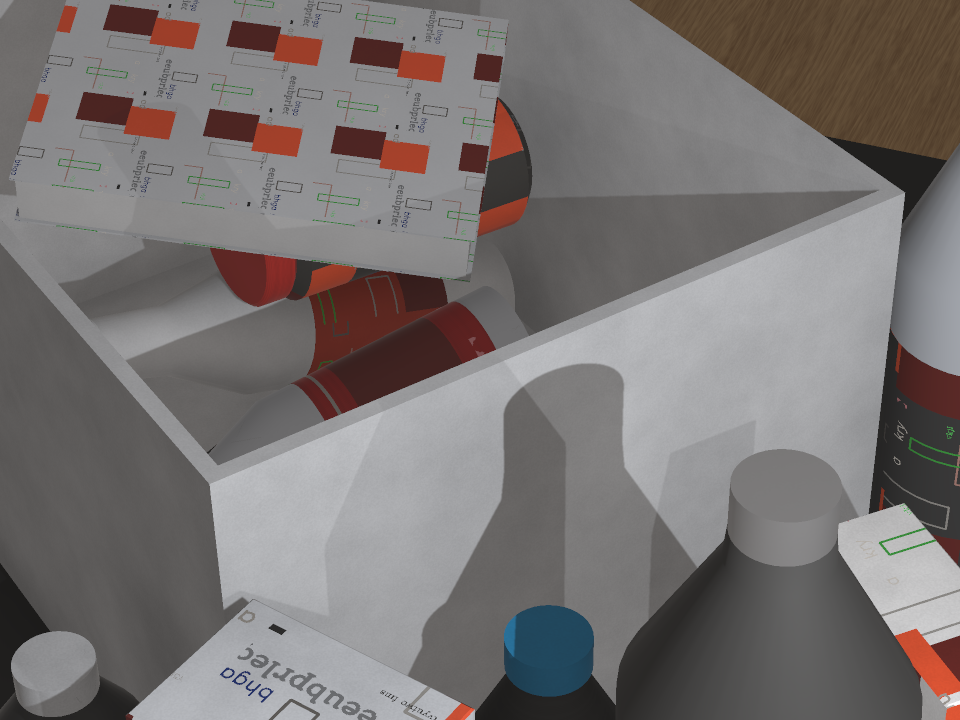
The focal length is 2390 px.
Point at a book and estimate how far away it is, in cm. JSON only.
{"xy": [269, 129], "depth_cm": 101.2}
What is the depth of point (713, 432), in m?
0.924
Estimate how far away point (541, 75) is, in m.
1.105
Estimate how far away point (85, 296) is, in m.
1.228
